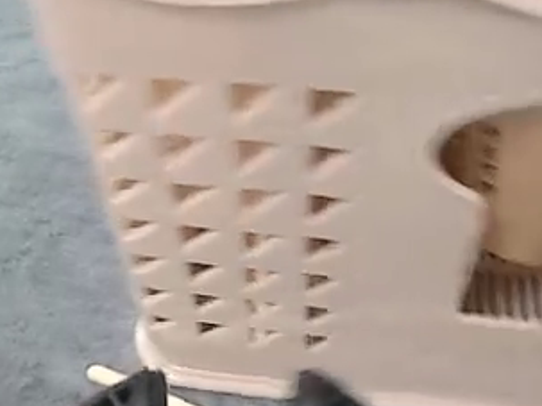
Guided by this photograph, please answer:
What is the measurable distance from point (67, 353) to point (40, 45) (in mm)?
164

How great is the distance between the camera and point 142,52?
0.150m

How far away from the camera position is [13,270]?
0.289 meters

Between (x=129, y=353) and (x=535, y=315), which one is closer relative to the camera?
(x=535, y=315)

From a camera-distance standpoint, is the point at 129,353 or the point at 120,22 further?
the point at 129,353

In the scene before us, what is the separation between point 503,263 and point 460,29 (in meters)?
0.086

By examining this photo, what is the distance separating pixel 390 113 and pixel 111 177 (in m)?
0.067

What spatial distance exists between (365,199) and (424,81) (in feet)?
0.119

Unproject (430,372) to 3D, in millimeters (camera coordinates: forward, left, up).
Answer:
(236, -47, -50)

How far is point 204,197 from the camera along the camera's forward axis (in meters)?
0.184

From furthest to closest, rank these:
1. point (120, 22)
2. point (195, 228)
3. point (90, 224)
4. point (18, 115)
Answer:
point (18, 115), point (90, 224), point (195, 228), point (120, 22)

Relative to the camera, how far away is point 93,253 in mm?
293

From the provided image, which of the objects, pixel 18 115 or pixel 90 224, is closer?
pixel 90 224

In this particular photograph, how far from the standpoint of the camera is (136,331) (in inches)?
10.71

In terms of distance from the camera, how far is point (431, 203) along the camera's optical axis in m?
0.175

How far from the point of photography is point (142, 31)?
146 mm

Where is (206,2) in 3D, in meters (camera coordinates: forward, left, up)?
(0.138, 0.011, 0.034)

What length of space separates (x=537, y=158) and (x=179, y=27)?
0.257 ft

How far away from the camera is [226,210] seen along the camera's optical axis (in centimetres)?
18.7

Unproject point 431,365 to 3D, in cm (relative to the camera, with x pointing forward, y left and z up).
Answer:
(23.2, -4.6, -4.7)

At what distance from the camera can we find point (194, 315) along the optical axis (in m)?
0.230

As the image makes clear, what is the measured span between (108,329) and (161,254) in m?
0.077

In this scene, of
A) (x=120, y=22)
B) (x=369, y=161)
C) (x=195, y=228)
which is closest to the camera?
(x=120, y=22)
